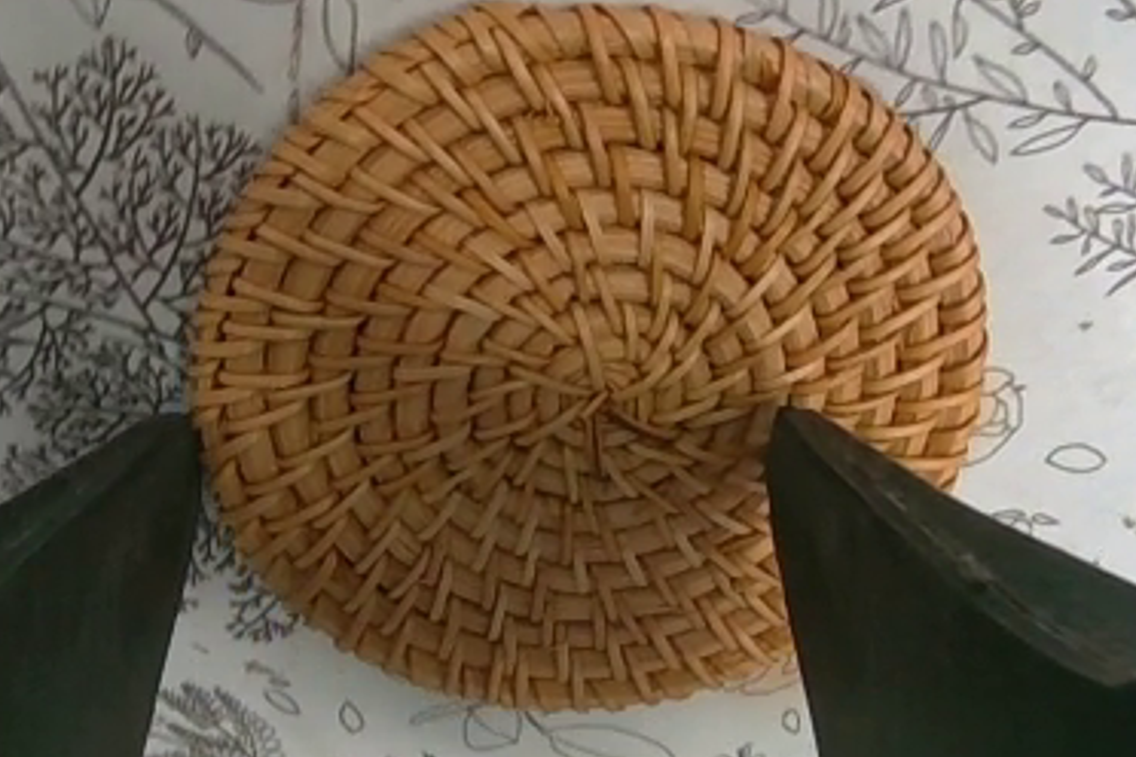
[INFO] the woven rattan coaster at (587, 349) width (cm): 9.9
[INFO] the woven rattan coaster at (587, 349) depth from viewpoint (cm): 14.6
